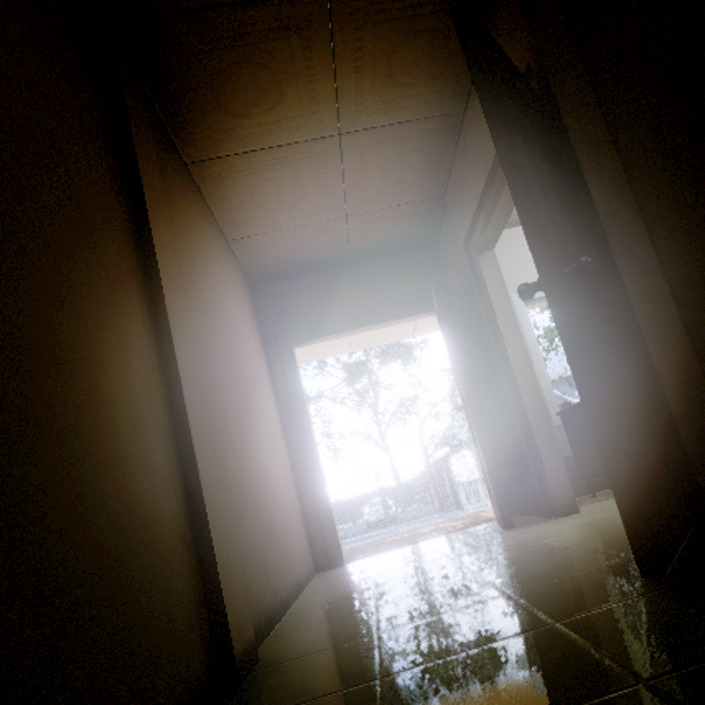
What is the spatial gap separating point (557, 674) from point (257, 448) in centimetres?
257

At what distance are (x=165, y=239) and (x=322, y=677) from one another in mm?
1772

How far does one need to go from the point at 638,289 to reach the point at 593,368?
752 millimetres

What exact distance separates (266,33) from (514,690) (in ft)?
9.81

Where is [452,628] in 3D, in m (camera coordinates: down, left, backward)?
(0.90, -0.32, -1.62)

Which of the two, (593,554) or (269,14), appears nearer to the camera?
(593,554)

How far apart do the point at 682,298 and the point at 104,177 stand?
7.51 feet

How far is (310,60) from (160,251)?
1.53 m

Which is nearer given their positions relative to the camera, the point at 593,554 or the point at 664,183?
the point at 593,554

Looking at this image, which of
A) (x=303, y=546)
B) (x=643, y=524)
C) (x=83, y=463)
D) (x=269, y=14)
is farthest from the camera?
(x=303, y=546)

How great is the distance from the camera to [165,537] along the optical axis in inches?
61.5

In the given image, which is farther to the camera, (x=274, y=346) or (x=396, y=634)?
(x=274, y=346)

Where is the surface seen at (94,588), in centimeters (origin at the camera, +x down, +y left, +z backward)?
(50, 54, -113)

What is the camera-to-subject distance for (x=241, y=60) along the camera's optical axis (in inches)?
115

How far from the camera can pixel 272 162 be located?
12.2ft

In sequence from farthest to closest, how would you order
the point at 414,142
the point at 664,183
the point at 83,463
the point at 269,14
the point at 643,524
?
the point at 414,142, the point at 269,14, the point at 664,183, the point at 643,524, the point at 83,463

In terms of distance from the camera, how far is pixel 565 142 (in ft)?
7.88

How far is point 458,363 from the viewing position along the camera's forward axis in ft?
13.6

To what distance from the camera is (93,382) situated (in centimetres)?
140

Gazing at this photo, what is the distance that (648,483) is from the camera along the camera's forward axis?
5.63 ft

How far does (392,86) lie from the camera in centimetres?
330

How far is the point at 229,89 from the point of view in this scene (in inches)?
122

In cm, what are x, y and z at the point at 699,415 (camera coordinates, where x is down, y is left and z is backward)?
(25, -140, -198)
